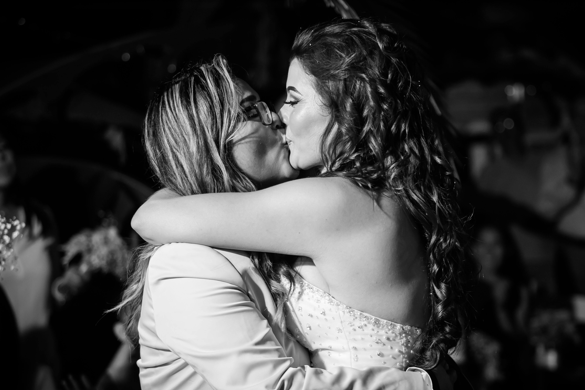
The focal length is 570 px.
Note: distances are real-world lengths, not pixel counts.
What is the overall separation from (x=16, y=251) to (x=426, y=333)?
1.67m

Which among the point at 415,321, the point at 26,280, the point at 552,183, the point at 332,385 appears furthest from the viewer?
the point at 552,183

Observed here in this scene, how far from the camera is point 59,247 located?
8.33 ft

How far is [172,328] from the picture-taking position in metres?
1.38

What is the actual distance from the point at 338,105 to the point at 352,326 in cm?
59

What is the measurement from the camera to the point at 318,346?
1.58 m

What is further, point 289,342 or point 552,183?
point 552,183

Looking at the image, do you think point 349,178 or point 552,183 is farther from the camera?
point 552,183

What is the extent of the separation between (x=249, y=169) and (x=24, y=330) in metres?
1.38

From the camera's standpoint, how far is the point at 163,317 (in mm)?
1408

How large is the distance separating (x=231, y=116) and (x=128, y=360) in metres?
1.51

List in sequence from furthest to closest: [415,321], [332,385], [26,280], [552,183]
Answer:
[552,183] → [26,280] → [415,321] → [332,385]

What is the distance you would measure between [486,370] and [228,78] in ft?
10.2

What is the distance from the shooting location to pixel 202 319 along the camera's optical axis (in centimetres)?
134

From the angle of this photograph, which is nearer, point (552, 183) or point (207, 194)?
point (207, 194)

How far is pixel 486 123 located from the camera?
4.15 metres

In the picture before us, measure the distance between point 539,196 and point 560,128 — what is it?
51 cm

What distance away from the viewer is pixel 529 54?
400 centimetres

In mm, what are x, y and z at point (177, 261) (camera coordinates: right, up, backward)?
(-283, -164, -1422)

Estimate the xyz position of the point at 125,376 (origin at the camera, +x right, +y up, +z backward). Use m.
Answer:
(-0.75, -0.82, -2.63)

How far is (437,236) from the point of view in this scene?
63.4 inches

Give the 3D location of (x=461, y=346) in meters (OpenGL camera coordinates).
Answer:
(0.61, -0.55, -2.06)

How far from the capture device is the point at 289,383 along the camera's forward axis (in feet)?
4.28
